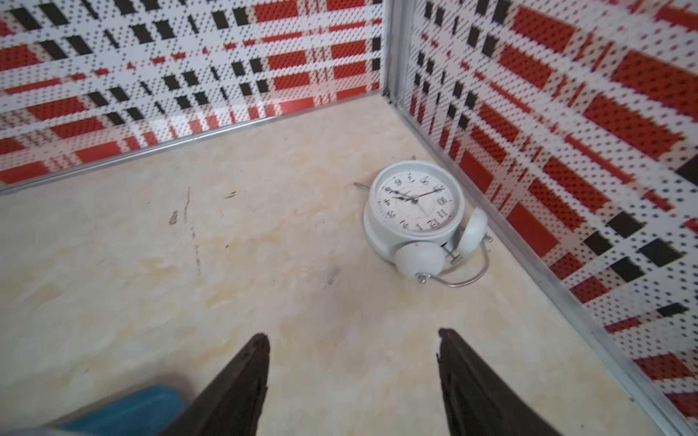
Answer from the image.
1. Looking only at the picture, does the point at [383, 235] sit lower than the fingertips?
no
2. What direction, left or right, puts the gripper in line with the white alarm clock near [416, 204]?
right
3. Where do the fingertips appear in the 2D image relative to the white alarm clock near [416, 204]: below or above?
below
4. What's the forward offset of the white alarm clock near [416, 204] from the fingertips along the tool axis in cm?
19.2
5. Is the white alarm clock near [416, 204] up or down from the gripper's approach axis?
down
